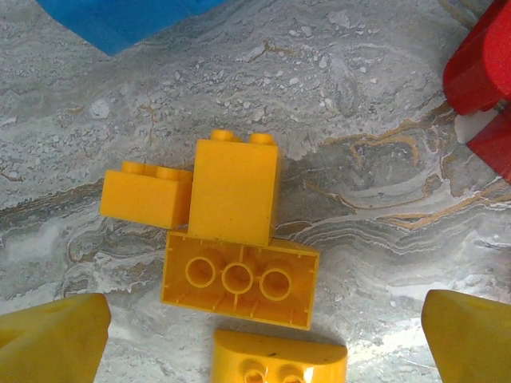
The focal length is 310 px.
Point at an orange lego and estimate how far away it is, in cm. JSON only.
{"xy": [245, 358], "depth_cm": 13.4}
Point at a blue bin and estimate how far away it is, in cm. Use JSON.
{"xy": [112, 24], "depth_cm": 11.8}
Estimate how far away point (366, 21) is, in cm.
14.1
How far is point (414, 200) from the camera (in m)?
0.140
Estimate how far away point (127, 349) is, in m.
0.161
